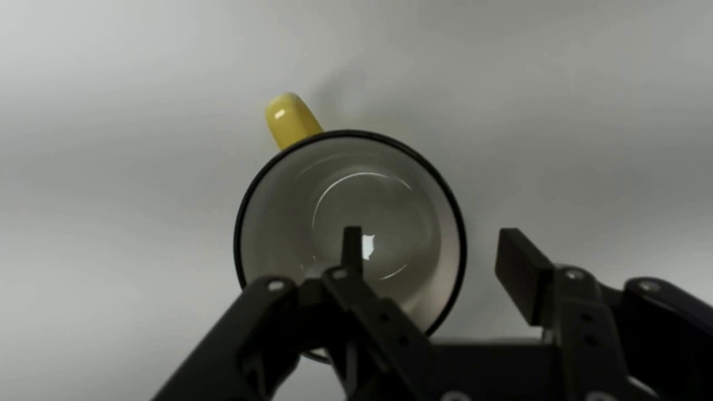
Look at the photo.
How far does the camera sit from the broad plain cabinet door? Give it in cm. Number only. broad plain cabinet door not visible
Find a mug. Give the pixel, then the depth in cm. 384,206, 22.9 centimeters
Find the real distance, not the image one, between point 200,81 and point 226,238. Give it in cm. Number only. 10.1
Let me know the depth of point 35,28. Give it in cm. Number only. 27.3
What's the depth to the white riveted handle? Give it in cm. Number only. not in the image
